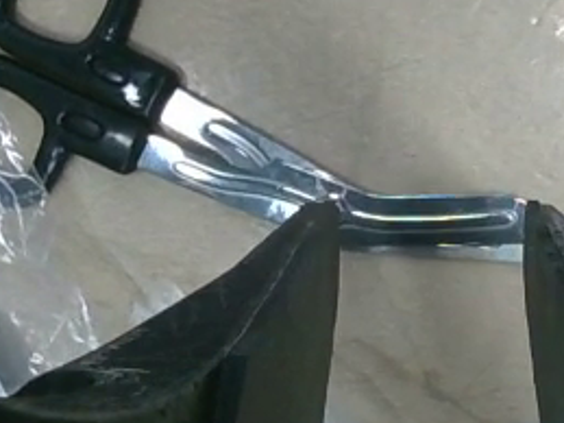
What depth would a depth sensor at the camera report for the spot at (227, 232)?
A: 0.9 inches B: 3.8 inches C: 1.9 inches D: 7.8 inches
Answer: D
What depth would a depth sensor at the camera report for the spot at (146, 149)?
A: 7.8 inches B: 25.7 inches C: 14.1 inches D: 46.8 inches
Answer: A
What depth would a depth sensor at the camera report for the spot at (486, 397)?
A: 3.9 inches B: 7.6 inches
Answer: B
